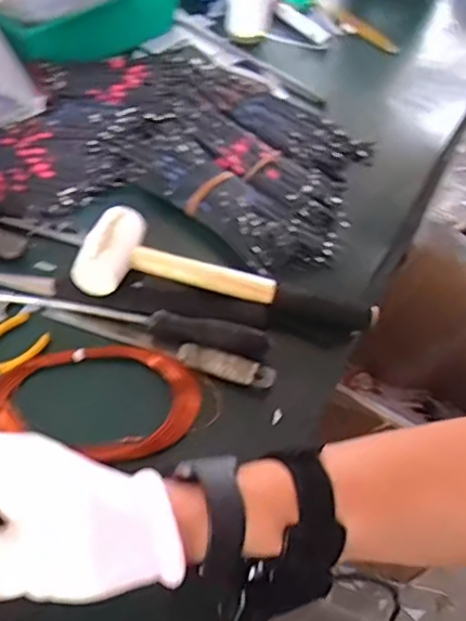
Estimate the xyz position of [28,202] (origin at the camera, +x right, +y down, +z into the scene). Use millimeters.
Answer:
(-209, -110, 615)

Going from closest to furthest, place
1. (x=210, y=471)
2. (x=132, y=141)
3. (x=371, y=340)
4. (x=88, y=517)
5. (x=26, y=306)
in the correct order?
(x=88, y=517) → (x=210, y=471) → (x=26, y=306) → (x=132, y=141) → (x=371, y=340)

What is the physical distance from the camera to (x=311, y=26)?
0.87m

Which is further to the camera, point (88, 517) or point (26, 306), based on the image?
point (26, 306)

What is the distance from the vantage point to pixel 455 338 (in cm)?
111.5

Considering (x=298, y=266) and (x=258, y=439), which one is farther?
(x=298, y=266)

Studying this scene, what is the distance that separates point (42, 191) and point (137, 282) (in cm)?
15.0

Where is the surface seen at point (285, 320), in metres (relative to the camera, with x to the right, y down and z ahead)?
(0.044, 0.010, 0.548)

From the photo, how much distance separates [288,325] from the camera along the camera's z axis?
0.55 meters

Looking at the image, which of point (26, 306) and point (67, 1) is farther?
point (67, 1)

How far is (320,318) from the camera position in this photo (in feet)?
1.79

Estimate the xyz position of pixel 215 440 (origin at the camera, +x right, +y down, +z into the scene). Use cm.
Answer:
(-1.5, 10.3, 47.6)

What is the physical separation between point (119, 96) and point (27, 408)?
40.7cm

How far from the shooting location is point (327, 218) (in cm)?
60.4

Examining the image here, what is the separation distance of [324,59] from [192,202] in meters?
0.37

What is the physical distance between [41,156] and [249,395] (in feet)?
1.13

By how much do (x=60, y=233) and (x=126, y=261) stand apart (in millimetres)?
107

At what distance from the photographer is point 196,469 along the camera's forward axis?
311 mm

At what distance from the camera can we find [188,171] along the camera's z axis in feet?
2.03

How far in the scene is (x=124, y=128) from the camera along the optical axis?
67.5 cm

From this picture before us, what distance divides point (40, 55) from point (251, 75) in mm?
268

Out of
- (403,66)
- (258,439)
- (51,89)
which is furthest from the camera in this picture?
(403,66)

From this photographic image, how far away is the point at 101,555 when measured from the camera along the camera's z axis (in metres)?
0.27
